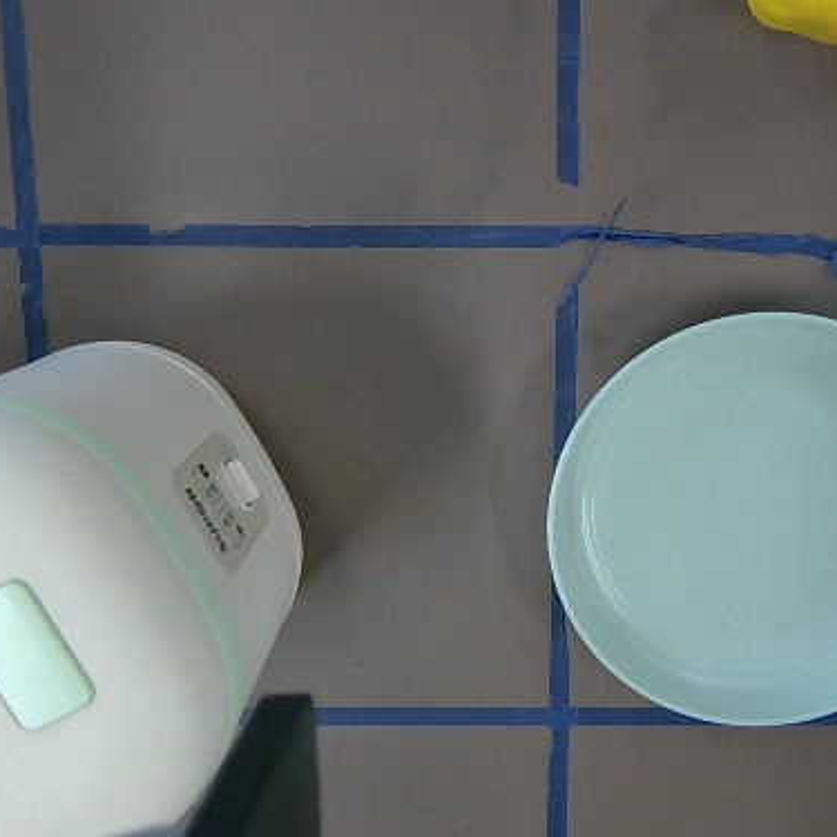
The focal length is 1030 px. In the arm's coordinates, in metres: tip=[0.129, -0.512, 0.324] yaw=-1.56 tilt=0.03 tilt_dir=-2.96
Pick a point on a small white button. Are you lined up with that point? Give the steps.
Small white button: at (242, 480)
Going straight down, the gripper lands at: (571, 374)
Error right in the image ~ -0.134 m
Error up in the image ~ -0.029 m
Image right, in the arm's axes = (cos(yaw), sin(yaw)) = (cos(-1.56), sin(-1.56)) = (0.011, -1.000)
Image up, in the arm's axes = (-sin(yaw), cos(yaw)) = (1.000, 0.011)
Move = error right * image right + error up * image up = -0.134 * (0.011, -1.000) + (-0.029) * (1.000, 0.011) = (-0.030, 0.134) m
Goal = tip + move = (0.129, -0.512) + (-0.030, 0.134) = (0.099, -0.378) m
Length of the move = sqrt((-0.030)**2 + 0.134**2) = 0.137 m
Lined up (within 0.02 m)? 0.137 >= 0.02, so no
